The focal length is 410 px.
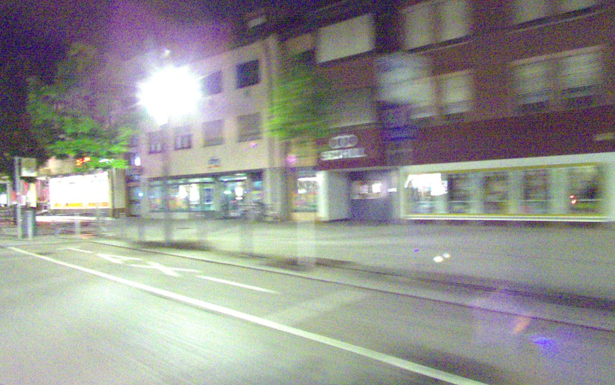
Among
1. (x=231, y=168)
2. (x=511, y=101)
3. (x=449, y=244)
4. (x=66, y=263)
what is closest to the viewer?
(x=66, y=263)

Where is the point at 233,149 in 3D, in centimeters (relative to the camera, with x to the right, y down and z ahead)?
(-399, -228, 2275)

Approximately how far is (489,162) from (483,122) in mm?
1430

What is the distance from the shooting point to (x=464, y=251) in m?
10.1

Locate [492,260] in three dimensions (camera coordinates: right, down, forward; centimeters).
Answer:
(395, 142, 862)

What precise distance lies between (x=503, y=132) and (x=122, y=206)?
86.3 ft

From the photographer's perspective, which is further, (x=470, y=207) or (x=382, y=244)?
(x=470, y=207)

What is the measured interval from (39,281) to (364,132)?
1184 centimetres

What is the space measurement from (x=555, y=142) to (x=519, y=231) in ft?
10.1

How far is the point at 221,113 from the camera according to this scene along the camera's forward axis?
23.3 m

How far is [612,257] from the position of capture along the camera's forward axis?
8.45 metres

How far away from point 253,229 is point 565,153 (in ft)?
40.6

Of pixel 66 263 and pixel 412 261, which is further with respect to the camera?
pixel 66 263

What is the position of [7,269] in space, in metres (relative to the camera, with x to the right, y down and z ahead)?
(-6.69, 1.68, 9.68)

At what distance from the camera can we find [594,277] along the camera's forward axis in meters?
6.65

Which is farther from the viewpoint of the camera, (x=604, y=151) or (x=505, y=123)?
(x=505, y=123)

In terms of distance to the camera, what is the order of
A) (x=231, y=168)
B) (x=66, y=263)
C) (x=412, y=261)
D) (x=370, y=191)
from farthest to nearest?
(x=231, y=168) > (x=370, y=191) > (x=66, y=263) > (x=412, y=261)

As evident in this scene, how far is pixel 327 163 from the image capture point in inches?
697

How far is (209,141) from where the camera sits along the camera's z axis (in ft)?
79.4

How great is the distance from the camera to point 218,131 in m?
23.7

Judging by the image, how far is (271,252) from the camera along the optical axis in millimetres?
10874

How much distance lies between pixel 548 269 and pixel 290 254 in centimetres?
578

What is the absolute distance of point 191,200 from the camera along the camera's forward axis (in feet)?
82.3
